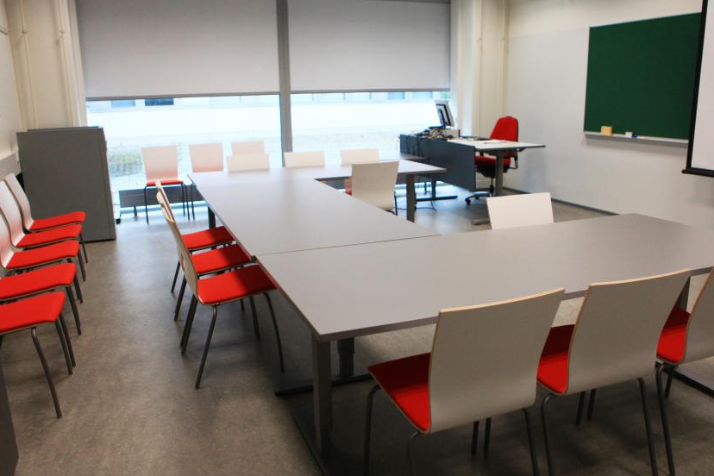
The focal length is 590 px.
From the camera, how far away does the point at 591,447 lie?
2.48m

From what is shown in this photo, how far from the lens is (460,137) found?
7.57 m

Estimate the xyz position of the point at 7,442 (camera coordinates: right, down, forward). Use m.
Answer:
(-1.27, 0.75, 2.18)

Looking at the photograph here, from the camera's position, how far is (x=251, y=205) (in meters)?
3.88

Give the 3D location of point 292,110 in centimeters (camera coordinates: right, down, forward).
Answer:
(-86, -170, 792)

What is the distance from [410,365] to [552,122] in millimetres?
6071

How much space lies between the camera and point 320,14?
25.2 ft

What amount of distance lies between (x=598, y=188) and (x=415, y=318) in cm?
576

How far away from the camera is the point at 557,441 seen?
254 centimetres

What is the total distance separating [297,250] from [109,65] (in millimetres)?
5321

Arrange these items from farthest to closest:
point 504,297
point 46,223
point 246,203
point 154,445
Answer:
point 46,223, point 246,203, point 154,445, point 504,297

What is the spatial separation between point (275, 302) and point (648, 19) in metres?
4.74

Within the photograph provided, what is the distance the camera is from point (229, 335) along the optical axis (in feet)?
12.3

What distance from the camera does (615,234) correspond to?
116 inches

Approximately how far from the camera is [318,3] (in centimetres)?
766

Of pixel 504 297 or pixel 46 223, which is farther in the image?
pixel 46 223

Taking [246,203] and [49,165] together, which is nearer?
[246,203]

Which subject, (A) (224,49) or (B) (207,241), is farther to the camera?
(A) (224,49)

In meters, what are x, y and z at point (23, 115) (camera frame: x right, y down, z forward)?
(-3.61, -1.32, 6.47)

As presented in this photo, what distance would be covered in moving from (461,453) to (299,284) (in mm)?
990

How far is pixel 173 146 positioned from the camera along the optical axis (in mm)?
6937

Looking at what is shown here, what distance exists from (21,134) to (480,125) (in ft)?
18.7

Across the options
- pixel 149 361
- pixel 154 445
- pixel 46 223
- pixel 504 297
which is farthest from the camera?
pixel 46 223
